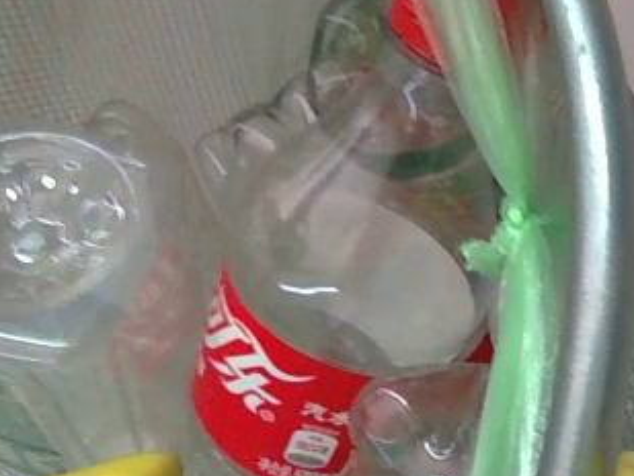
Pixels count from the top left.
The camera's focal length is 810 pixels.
Input: Looking at this photo, what's the depth of the spot at pixel (241, 382)?
Output: around 7.3 in
Input: Which of the spot at pixel (530, 5) and the spot at pixel (602, 366) is at the greater distance from the camera?
Output: the spot at pixel (530, 5)
Input: So how far away from us is the spot at pixel (376, 93) in this picture?
Output: around 6.8 in
Input: Give me the direct distance from the spot at pixel (530, 5) to the spot at pixel (386, 265).
Output: around 2.7 in
Input: At what distance from the camera does the spot at pixel (386, 265) appear?
Output: around 6.8 in
